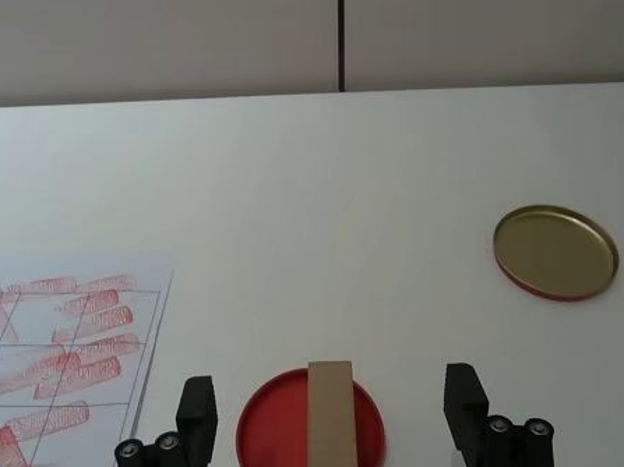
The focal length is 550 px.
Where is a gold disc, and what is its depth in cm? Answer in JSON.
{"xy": [554, 253], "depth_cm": 38.0}
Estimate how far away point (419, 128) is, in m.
0.462
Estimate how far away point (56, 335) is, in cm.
33.0
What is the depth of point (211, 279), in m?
0.365
